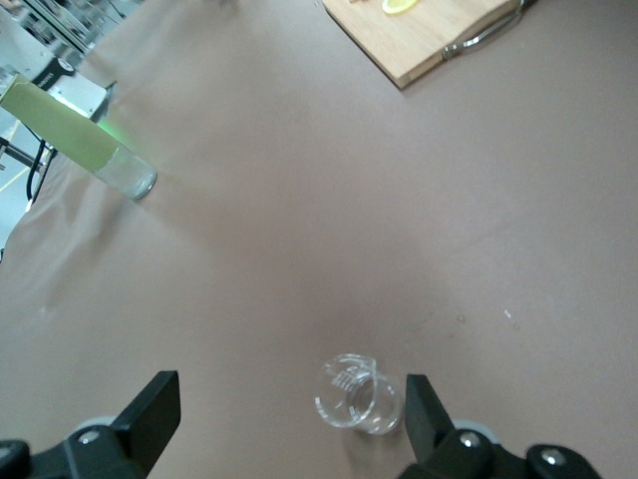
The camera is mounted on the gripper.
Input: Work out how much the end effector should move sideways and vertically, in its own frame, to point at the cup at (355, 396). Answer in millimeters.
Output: right 40 mm / down 83 mm
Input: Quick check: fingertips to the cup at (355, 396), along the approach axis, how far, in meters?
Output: approximately 0.140 m
